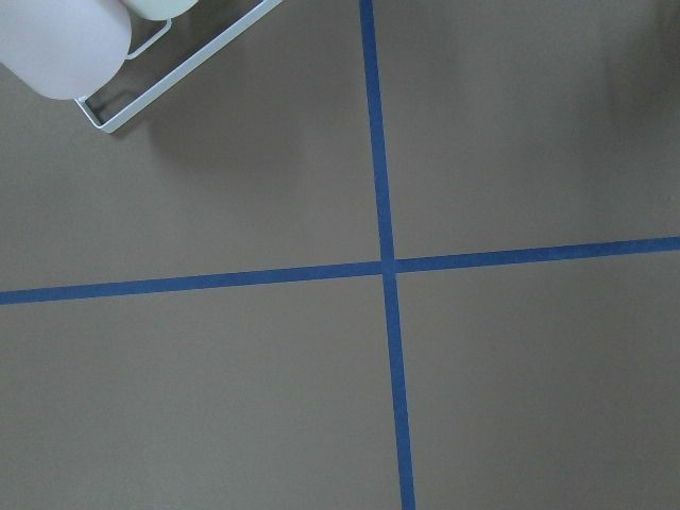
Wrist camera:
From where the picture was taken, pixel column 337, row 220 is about 36.7 cm away.
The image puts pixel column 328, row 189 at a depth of 36.8 cm.
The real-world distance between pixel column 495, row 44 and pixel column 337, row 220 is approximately 17.4 cm.
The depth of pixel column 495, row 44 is 36.3 cm.
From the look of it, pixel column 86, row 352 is 37.6 cm from the camera.
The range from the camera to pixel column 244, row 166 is 37.2 cm.
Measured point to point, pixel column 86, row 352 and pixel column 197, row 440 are 10.8 cm apart.
